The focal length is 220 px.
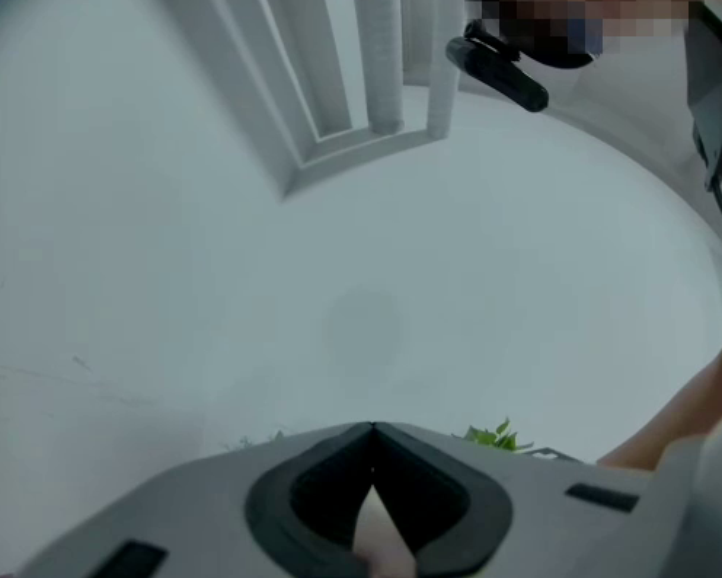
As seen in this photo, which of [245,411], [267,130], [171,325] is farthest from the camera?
[267,130]

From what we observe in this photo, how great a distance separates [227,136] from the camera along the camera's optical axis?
18.06 inches

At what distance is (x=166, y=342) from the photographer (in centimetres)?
40.5

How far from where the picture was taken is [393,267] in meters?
0.593

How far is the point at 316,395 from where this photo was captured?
0.503 m

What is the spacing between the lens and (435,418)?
0.444m

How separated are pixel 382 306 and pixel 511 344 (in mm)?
351

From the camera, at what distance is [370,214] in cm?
66.5

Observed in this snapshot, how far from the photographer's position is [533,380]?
43.6 cm

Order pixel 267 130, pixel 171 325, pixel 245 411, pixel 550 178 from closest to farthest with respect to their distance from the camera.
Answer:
pixel 171 325, pixel 245 411, pixel 267 130, pixel 550 178

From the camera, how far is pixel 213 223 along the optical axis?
1.629 feet

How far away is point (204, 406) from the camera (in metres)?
0.518

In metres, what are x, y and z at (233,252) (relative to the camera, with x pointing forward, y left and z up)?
(0.587, 0.364, 0.111)

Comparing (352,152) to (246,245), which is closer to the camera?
(246,245)

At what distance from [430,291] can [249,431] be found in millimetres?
618

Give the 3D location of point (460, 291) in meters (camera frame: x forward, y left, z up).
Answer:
(0.544, -0.260, -0.004)

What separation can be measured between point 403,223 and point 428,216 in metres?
0.080

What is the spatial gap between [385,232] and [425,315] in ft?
0.881

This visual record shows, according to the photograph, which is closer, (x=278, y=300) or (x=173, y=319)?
(x=173, y=319)

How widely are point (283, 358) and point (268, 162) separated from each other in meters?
0.596

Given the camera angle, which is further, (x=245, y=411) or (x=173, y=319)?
(x=245, y=411)

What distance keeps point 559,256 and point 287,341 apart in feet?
2.766

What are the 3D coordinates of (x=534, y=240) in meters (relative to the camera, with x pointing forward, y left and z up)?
(0.565, -0.526, 0.162)
